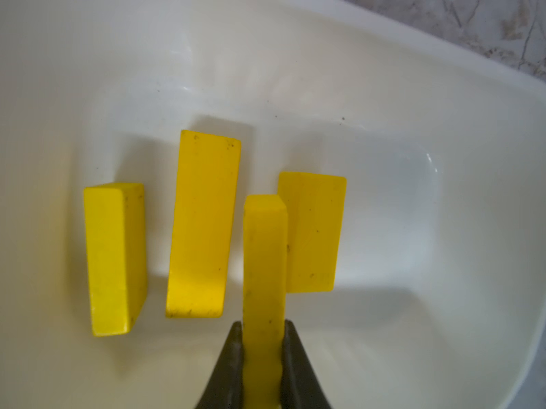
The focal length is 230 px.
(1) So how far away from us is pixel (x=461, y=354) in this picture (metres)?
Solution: 0.144 metres
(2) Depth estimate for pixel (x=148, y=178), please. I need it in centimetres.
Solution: 11.5 centimetres
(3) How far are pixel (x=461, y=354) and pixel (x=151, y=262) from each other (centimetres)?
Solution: 18.9 centimetres
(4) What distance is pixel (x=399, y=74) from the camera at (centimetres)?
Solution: 9.2 centimetres
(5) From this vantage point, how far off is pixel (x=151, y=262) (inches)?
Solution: 4.8 inches
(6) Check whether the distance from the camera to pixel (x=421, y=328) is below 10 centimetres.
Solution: nope
